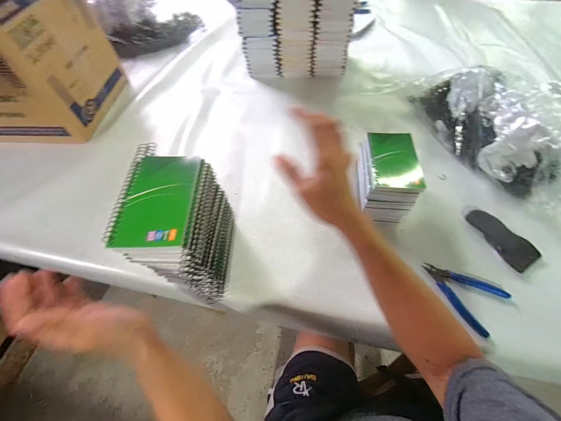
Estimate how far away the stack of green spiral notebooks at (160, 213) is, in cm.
39.1
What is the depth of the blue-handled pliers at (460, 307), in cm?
41.7
